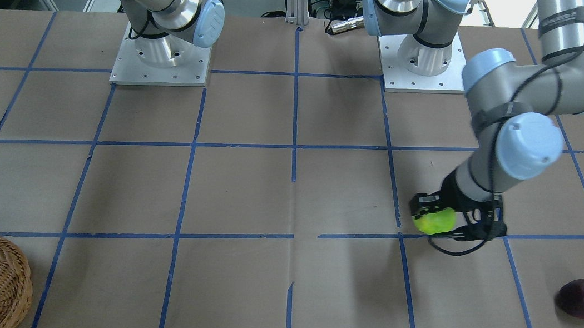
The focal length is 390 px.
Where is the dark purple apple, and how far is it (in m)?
(581, 298), 0.746 m
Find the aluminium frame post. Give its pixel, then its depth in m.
(297, 13), 1.158 m
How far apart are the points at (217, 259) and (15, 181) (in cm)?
51.1
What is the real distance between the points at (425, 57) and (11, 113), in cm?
108.7
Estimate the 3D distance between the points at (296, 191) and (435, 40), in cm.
53.6
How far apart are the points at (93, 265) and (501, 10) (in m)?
2.504
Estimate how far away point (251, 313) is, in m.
0.769
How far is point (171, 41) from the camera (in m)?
1.027
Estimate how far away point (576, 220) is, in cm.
90.5
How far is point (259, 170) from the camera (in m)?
0.937
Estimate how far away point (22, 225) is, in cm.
83.6
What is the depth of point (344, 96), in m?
1.059
